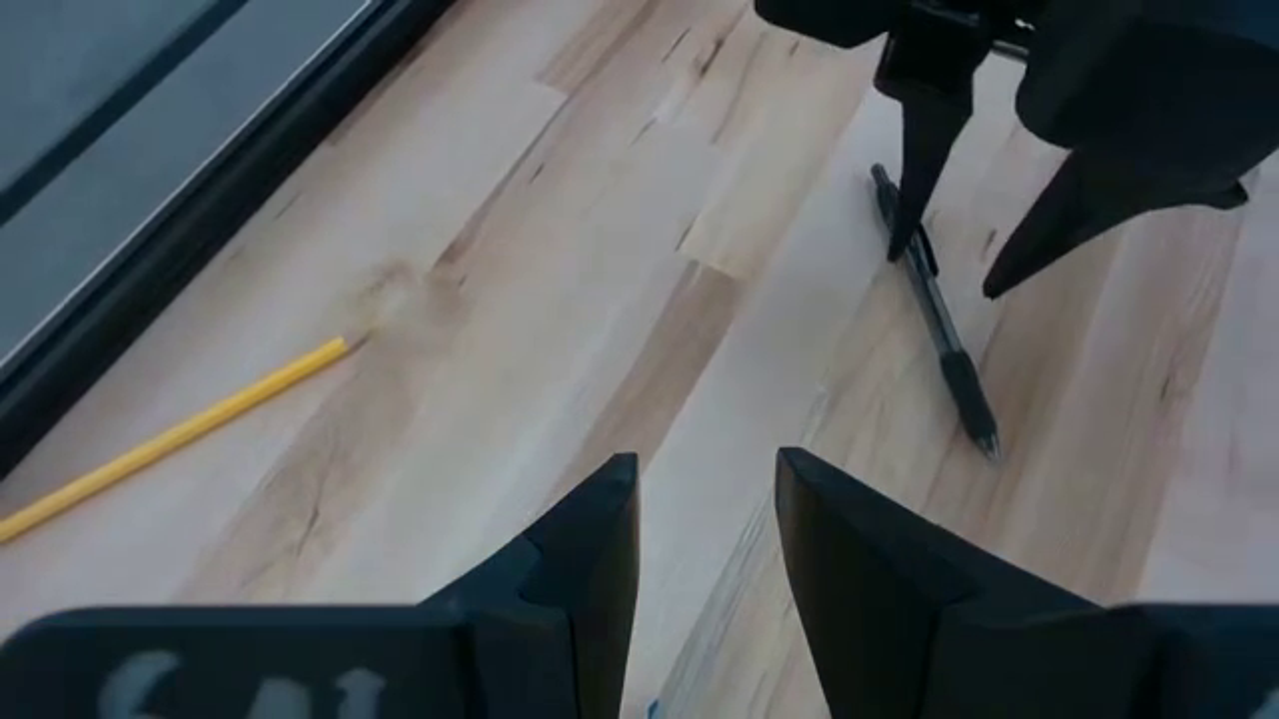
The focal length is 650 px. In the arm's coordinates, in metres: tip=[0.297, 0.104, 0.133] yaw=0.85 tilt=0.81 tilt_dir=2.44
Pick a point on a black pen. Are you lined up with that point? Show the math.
Black pen: at (952, 358)
Spot straight below the gripper: (684, 591)
Offset right in the image ≈ 0.108 m
Offset up in the image ≈ 0.087 m
Image right, in the arm's axes = (cos(yaw), sin(yaw)) = (cos(0.85), sin(0.85)) = (0.660, 0.751)
Image up, in the arm's axes = (-sin(yaw), cos(yaw)) = (-0.751, 0.660)
Move = offset right × image right + offset up × image up = 0.108 × (0.660, 0.751) + 0.087 × (-0.751, 0.660) = (0.006, 0.139) m
Target = tip + move = (0.297, 0.104) + (0.006, 0.139) = (0.303, 0.243) m
Length of the move = √(0.006² + 0.139²) = 0.139 m
Lined up (within 0.02 m)? 0.139 ≥ 0.02, so no
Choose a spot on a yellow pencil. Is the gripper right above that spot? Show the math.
Yellow pencil: at (180, 436)
Spot straight below the gripper: (684, 591)
Offset right in the image ≈ -0.202 m
Offset up in the image ≈ 0.058 m
Image right, in the arm's axes = (cos(yaw), sin(yaw)) = (cos(0.85), sin(0.85)) = (0.660, 0.751)
Image up, in the arm's axes = (-sin(yaw), cos(yaw)) = (-0.751, 0.660)
Move = offset right × image right + offset up × image up = -0.202 × (0.660, 0.751) + 0.058 × (-0.751, 0.660) = (-0.177, -0.113) m
Target = tip + move = (0.297, 0.104) + (-0.177, -0.113) = (0.120, -0.009) m
Length of the move = √((-0.177)² + (-0.113)²) = 0.210 m
Lined up (within 0.02 m)? 0.210 ≥ 0.02, so no
